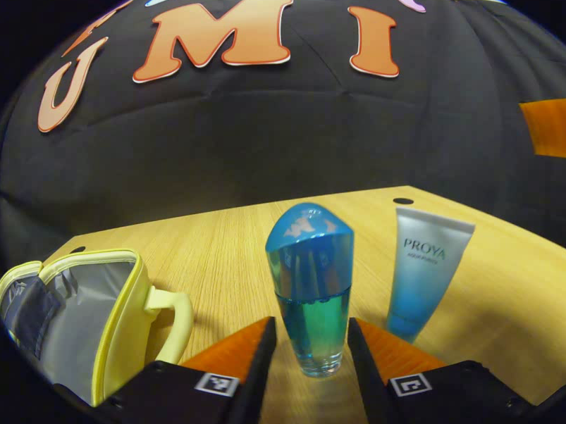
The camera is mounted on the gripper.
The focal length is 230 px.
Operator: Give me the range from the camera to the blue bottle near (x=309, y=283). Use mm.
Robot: 91 mm
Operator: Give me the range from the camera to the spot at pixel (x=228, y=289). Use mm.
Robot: 257 mm
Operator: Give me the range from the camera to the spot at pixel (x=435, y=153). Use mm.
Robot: 573 mm
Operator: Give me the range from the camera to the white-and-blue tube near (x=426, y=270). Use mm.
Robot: 110 mm
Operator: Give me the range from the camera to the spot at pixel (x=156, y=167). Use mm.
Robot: 457 mm
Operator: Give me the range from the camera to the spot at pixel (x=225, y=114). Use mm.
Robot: 435 mm
